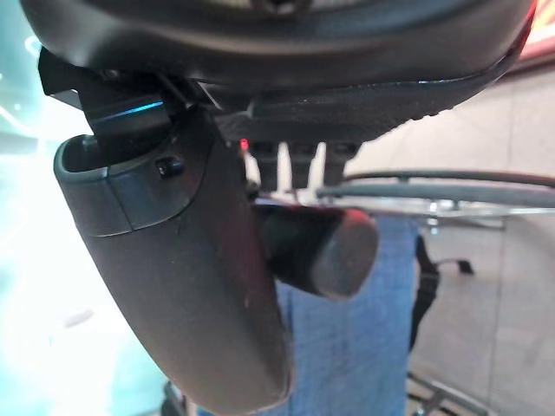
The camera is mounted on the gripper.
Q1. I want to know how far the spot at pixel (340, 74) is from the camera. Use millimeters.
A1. 46 millimeters

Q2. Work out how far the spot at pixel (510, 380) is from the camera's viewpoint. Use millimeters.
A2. 590 millimeters

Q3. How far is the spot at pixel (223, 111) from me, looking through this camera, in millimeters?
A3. 61 millimeters

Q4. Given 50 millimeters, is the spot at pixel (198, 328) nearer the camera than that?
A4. nope

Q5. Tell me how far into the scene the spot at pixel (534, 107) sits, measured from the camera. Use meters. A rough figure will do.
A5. 0.54 meters

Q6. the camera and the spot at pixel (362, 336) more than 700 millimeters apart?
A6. nope

